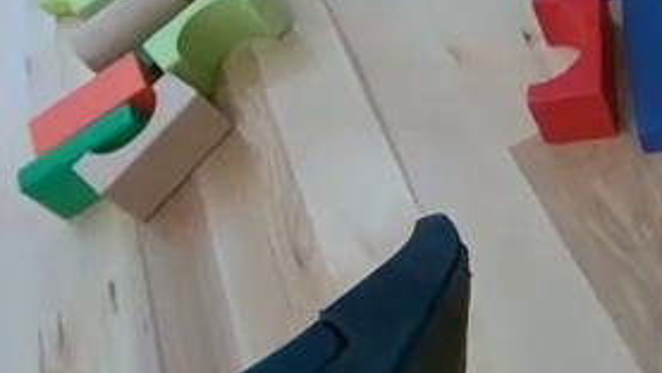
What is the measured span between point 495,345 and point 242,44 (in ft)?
0.733

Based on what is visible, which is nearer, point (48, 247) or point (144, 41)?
point (48, 247)

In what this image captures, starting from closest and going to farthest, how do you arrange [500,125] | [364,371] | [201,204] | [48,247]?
[364,371] < [500,125] < [201,204] < [48,247]

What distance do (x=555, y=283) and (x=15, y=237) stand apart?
27.4cm

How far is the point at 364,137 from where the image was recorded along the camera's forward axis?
0.350 meters

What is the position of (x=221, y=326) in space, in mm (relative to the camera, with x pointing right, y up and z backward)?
(-42, -56, -334)

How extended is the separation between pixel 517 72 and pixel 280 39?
0.447 feet

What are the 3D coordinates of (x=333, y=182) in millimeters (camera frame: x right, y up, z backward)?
(3, 2, -345)

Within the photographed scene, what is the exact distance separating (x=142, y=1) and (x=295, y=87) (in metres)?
0.107

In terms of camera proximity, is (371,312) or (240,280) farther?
(240,280)

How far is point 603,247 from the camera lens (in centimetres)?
26.9

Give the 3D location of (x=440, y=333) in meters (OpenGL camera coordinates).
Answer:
(0.012, -0.015, -0.081)

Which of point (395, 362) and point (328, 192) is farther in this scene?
point (328, 192)

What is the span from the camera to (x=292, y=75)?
39.2 cm

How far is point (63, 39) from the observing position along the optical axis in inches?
19.60

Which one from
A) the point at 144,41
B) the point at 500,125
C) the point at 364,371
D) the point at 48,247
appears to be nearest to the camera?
the point at 364,371

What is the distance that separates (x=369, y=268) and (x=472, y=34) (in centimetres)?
11.9

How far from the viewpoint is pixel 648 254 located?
0.851 ft

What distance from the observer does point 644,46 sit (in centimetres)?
28.4

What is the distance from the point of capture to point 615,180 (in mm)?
279

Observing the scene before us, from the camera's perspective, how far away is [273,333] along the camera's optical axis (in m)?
0.320

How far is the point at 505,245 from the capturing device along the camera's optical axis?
28.9 cm

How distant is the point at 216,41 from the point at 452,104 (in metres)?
0.140
